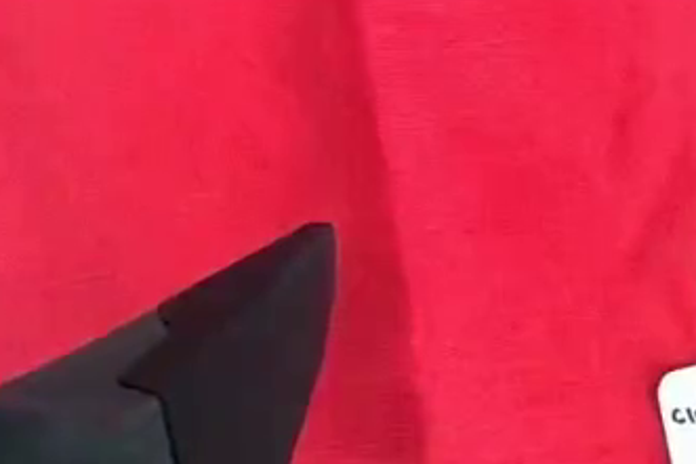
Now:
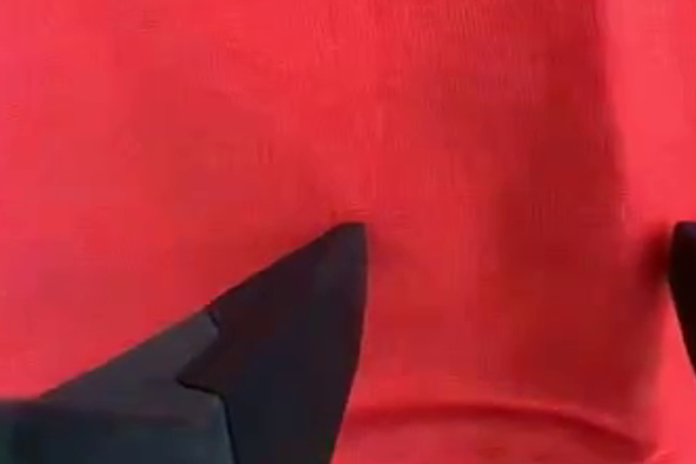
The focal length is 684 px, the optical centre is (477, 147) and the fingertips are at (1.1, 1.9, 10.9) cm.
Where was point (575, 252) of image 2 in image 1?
[376, 347]
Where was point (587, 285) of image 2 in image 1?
[388, 371]
